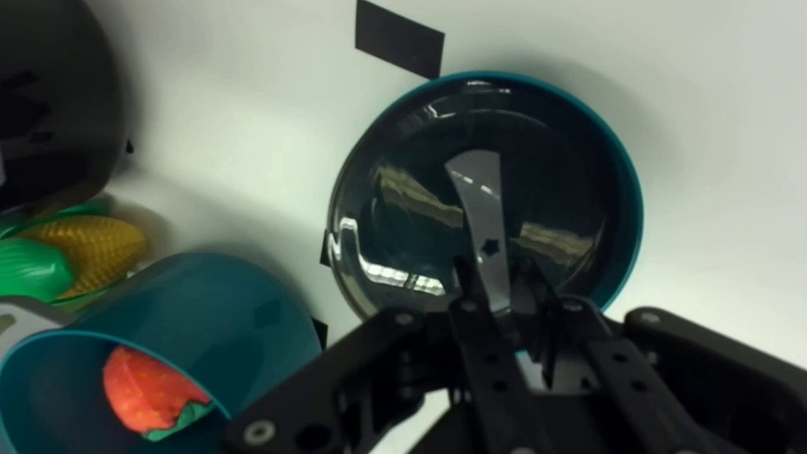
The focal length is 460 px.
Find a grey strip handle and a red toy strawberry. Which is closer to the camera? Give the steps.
Grey strip handle: at (483, 202), depth ≈ 16.3 cm
Red toy strawberry: at (151, 391), depth ≈ 21.4 cm
Comparison: 16.3 < 21.4
Closer to the camera: grey strip handle
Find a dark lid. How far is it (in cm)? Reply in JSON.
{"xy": [420, 246], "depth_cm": 17.7}
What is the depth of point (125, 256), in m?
0.222
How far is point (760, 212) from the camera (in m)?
0.178
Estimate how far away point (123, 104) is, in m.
0.196
